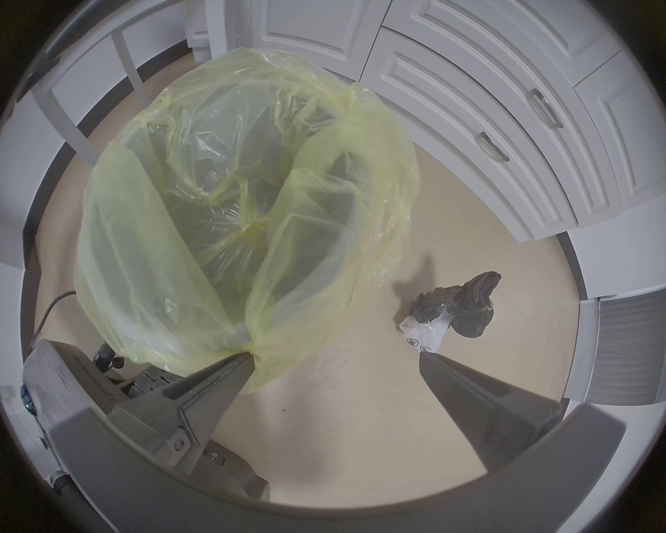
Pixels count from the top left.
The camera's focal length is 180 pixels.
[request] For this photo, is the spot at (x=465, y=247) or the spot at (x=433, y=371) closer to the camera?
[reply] The spot at (x=433, y=371)
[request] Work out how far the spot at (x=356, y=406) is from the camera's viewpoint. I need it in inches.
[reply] 11.9 inches
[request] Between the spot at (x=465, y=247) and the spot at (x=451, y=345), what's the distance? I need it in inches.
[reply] 10.4 inches
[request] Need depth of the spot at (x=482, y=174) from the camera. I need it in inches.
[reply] 16.2 inches
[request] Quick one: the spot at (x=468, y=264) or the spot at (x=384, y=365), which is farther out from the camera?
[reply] The spot at (x=468, y=264)
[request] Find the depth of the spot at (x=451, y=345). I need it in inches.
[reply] 14.5 inches
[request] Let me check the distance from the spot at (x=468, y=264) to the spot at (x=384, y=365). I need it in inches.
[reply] 13.9 inches
